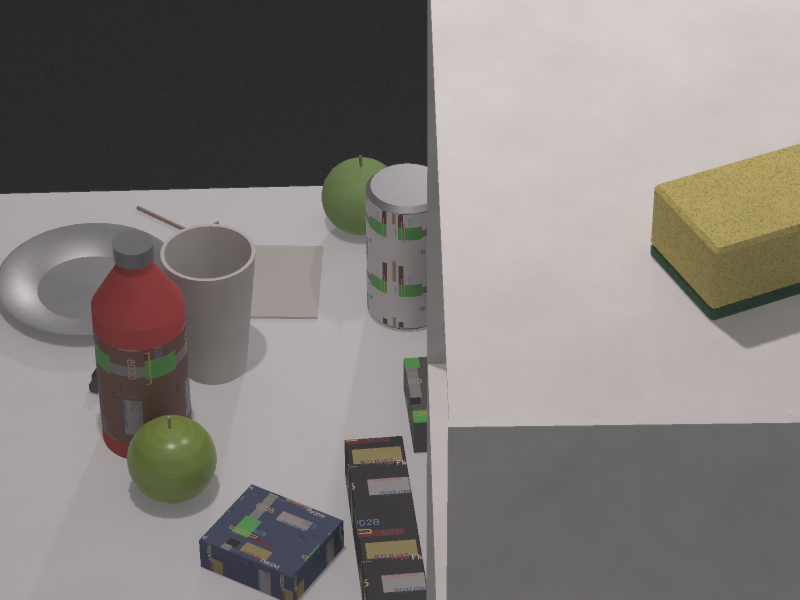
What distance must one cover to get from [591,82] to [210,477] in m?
0.704

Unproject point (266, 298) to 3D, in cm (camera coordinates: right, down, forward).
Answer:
(-10.9, -0.1, 224.9)

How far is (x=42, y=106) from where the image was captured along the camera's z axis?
4.118 metres

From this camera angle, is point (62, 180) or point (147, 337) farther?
point (62, 180)

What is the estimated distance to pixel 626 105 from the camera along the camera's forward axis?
140.8cm

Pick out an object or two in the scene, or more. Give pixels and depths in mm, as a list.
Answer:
- bottle (138, 343): 2024 mm
- box (271, 543): 1982 mm

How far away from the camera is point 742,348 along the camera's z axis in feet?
4.108

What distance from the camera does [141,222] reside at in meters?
2.336

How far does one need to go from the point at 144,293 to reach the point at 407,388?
0.758 feet

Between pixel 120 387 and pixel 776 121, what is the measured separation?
78.4cm

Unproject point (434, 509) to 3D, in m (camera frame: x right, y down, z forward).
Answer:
(0.020, 0.122, 1.605)

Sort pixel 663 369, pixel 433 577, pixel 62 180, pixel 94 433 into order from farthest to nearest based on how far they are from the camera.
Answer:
pixel 62 180 > pixel 94 433 > pixel 433 577 > pixel 663 369

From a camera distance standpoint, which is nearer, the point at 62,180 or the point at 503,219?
the point at 503,219

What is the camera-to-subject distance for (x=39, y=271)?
2272mm

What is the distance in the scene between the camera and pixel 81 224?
7.580 ft

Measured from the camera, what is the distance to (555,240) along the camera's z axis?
1318 millimetres

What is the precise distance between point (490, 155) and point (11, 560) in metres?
0.761

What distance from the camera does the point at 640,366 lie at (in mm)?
1242
